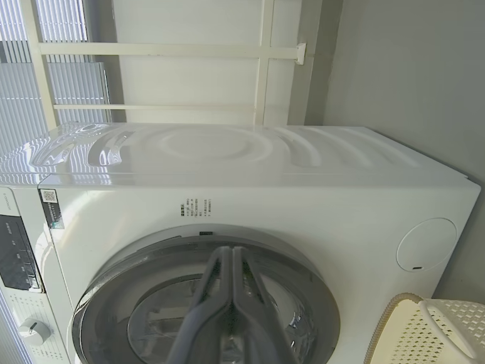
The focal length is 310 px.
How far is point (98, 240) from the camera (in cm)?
46.5
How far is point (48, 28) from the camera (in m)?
1.043
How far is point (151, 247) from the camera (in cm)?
42.8
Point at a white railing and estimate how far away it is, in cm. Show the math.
Pixel: (260, 51)
Edge pixels: (31, 54), (305, 49)
Span in pixels = sqrt((305 - 31)**2 + (54 - 49)**2) = 274 px
Actual span ~ 91.8 cm
Depth = focal length * actual span / span in pixels = 310 * 91.8 / 274 = 103.9 cm
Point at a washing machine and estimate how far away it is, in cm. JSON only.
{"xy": [106, 207], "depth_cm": 43.9}
